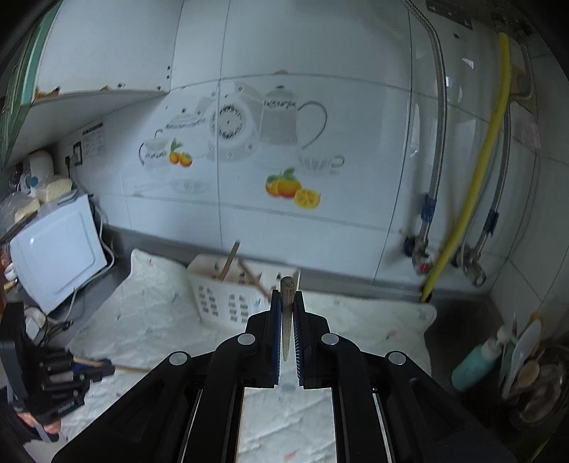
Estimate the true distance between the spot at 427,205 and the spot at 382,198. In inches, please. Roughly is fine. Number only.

3

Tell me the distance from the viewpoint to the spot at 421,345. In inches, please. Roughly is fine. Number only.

15

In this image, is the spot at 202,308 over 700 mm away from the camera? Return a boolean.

False

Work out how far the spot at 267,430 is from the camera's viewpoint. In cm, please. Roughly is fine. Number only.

24

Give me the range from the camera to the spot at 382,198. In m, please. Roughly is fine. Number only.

0.34

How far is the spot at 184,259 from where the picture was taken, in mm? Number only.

489

